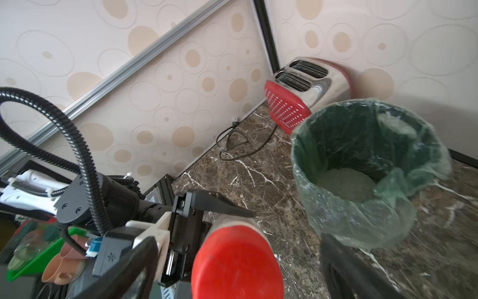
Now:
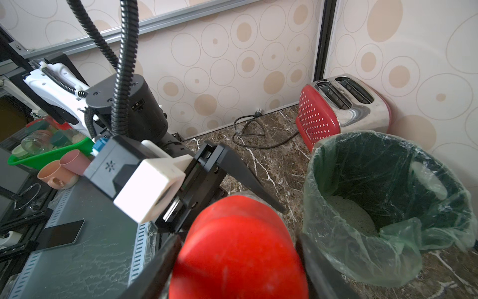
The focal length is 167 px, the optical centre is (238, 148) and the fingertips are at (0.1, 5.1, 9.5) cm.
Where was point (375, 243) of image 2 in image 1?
[371, 207]
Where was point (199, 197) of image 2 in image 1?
[188, 240]
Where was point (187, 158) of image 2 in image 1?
[166, 216]
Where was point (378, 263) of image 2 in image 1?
[380, 224]
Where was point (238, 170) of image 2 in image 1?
[211, 203]
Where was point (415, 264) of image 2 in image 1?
[409, 211]
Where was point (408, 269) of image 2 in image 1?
[405, 219]
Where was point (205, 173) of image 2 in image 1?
[185, 219]
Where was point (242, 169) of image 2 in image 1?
[214, 201]
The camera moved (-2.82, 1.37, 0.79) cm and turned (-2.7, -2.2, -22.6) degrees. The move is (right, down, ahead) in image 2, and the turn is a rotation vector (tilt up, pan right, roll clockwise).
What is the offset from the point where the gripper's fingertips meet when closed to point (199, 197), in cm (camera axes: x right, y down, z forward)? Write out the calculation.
In image 1: (188, 240)
Lens distortion: small, but non-square pixels can throw off triangulation
Estimated depth ≈ 17.4 cm
Right of the camera ≈ -4.1 cm
Down from the camera ≈ 4.8 cm
From the fingertips = (right, down, depth) − fingertips = (-4.1, 4.8, 17.4) − (0.1, 5.1, 9.5) = (-4.2, -0.3, 7.9) cm
Would closing now pinch that exact spot? no
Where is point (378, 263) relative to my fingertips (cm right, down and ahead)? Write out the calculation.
In image 1: (380, 224)
Lens distortion: small
Corrected for the turn = (380, 224) rotated by (2.7, 2.2, 22.6) degrees = (348, 267)
Shift in x = 348 − 378 = -30 px
Pixels from centre = 348 − 238 = 110 px
Depth = (focal length × move right − pixels from centre × move ahead) / shift = (167 × (-2.82) − 110 × 0.79) / (-30) = (-470.94 − 86.9) / (-30) = -557.84 / (-30) = 18.6 cm
Right of the camera ≈ 15.7 cm
Down from the camera ≈ 12.0 cm
From the fingertips = (right, down, depth) − fingertips = (15.7, 12.0, 18.6) − (0.1, 5.1, 9.5) = (15.6, 6.9, 9.1) cm
Would closing now pinch that exact spot? no
